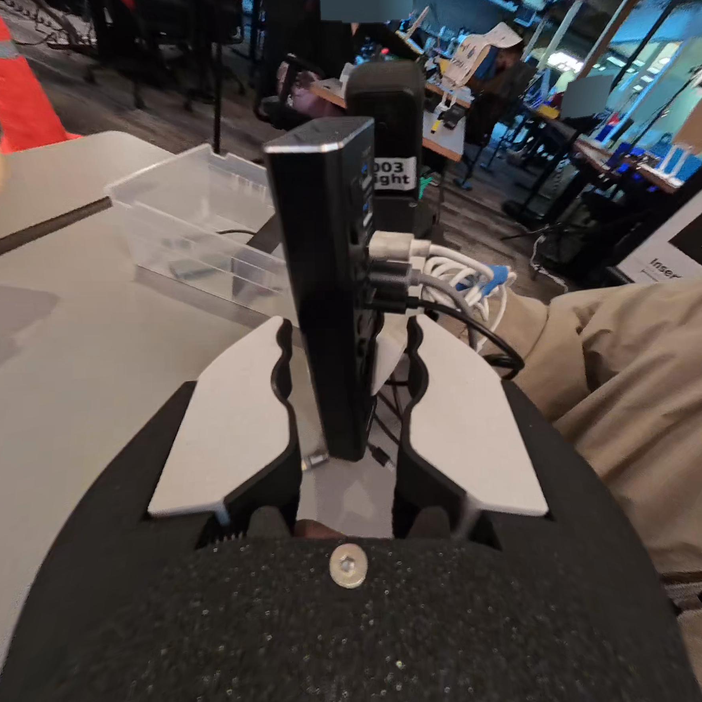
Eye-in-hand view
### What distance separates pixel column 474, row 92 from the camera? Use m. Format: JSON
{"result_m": 3.04}

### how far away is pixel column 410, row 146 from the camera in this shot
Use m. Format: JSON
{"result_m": 0.20}

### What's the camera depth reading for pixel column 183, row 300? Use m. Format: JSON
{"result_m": 0.41}

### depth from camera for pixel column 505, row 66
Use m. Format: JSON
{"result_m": 2.80}

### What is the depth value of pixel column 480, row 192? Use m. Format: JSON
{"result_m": 3.60}

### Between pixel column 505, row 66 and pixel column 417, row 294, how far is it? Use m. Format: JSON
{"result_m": 3.90}

